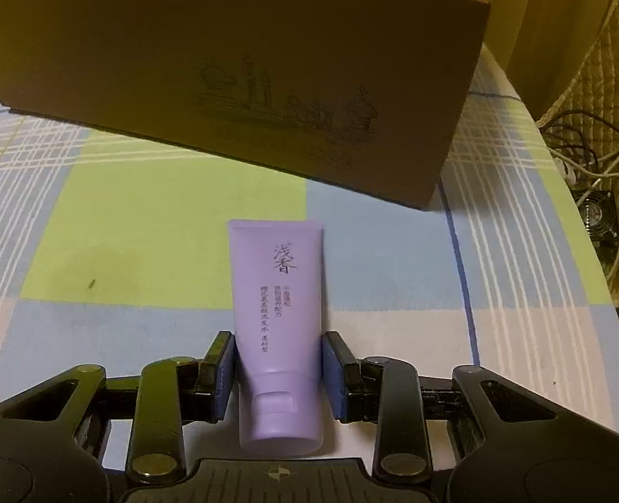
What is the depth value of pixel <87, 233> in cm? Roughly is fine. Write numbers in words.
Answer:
Twenty-one centimetres
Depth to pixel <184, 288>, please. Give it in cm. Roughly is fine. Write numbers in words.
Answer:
Nineteen centimetres
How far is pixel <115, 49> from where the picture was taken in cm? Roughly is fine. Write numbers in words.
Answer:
Nineteen centimetres
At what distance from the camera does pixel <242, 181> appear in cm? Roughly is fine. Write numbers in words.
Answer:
Twenty-three centimetres
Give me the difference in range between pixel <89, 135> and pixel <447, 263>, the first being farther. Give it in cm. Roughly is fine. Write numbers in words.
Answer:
Five centimetres
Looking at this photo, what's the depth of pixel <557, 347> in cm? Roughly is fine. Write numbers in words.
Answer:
Seventeen centimetres
